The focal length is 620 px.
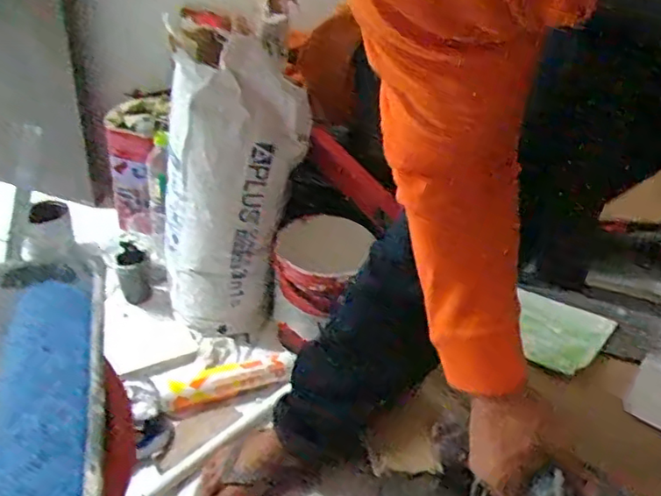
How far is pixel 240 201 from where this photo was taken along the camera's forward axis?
2.960 feet

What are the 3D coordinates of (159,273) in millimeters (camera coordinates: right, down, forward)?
(-308, 47, 1112)

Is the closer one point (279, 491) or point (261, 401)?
point (279, 491)

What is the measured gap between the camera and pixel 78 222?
1161mm

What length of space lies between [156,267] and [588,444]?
2.473 ft

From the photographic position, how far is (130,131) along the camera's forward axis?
1.10 meters

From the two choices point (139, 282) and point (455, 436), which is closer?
point (455, 436)

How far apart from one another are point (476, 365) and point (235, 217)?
19.37 inches

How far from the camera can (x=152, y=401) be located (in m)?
0.91

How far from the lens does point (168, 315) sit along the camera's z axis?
111.5cm

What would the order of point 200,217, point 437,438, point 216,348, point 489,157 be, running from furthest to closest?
point 216,348
point 200,217
point 437,438
point 489,157

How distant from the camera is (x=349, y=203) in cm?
100.9

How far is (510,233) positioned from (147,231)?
775 mm

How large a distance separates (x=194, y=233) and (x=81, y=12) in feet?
1.75

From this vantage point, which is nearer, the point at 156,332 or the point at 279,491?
the point at 279,491

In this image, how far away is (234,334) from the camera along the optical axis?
104.2 cm

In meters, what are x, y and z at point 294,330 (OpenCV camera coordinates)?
(-0.059, 0.139, 1.029)

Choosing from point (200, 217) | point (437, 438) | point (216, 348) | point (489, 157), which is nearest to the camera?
point (489, 157)

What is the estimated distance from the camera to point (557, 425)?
805 mm

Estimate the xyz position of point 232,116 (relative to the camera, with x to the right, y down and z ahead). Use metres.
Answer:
(-0.132, -0.177, 0.831)

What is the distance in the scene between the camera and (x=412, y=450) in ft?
2.44

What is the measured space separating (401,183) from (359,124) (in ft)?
1.66

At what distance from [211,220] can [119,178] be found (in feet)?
1.00
